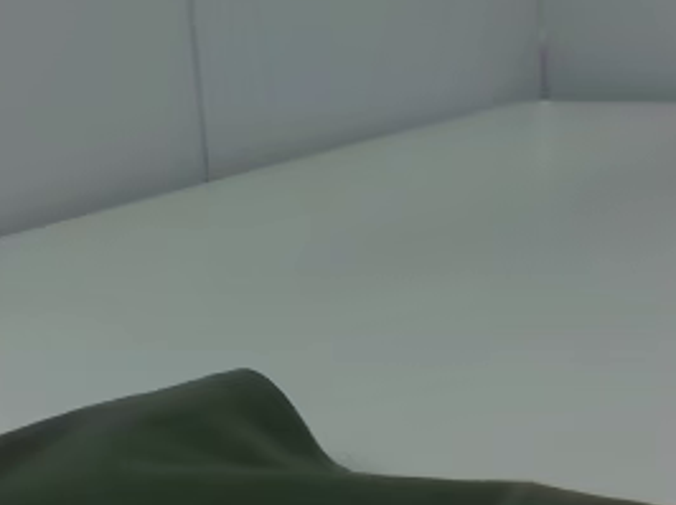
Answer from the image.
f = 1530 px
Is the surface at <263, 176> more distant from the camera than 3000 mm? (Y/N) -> N
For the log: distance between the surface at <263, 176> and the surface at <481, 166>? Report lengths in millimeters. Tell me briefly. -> About 162 mm apart.
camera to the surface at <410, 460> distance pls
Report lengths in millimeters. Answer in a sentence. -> The surface at <410, 460> sits about 526 mm away.
